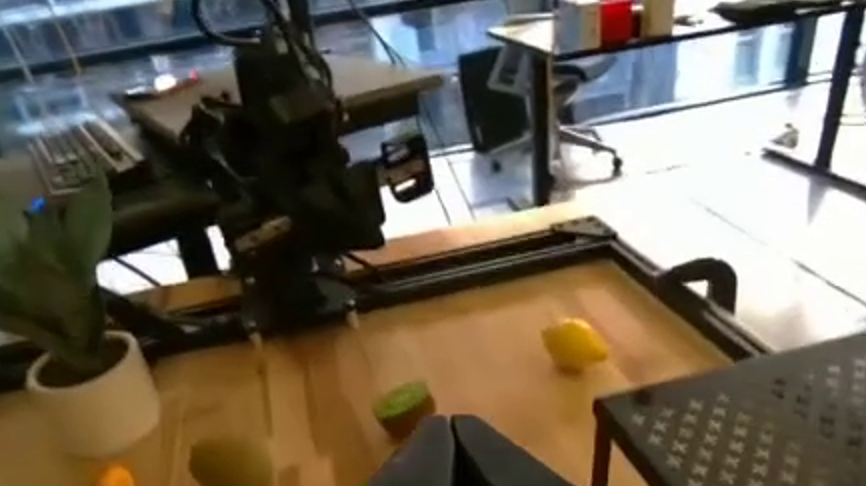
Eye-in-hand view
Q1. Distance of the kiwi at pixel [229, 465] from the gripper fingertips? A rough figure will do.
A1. That's about 41 cm.

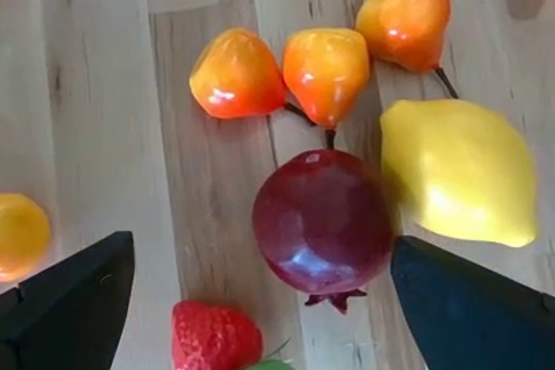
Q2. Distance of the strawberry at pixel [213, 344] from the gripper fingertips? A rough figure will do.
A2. That's about 5 cm.

